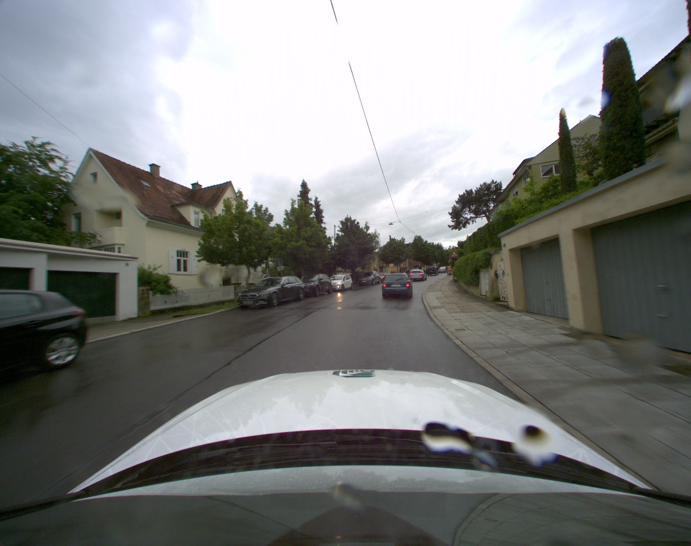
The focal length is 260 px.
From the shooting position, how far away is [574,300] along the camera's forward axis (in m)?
5.54

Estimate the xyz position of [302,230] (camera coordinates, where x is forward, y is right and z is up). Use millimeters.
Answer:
(21330, -3973, 3366)

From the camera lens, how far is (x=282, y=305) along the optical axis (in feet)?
42.5

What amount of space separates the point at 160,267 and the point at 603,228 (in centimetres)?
2090

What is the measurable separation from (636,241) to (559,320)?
2505 mm

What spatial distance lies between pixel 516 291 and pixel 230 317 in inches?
394

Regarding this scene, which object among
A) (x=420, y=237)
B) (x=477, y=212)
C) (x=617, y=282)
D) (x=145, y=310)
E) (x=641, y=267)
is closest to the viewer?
(x=641, y=267)

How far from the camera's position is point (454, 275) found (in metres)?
23.1

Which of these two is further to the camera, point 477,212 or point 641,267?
point 477,212

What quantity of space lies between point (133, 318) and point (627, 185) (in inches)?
676

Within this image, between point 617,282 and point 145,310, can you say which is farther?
point 145,310

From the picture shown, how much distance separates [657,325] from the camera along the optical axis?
416cm

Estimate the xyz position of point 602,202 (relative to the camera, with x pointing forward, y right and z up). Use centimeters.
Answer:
(466, 456, 123)

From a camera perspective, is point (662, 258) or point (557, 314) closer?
point (662, 258)

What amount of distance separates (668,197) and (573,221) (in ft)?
5.91

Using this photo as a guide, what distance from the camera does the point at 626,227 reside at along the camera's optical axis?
4616 millimetres

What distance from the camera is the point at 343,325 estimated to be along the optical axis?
7572 mm

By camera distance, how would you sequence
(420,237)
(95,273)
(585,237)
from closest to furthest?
1. (585,237)
2. (95,273)
3. (420,237)

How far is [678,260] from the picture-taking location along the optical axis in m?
3.83

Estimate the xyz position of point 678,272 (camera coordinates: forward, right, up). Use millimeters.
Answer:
(3854, 4885, -12)

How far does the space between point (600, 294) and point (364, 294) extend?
1250 centimetres

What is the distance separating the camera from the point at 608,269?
5038 mm

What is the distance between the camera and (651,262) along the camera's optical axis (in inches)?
166
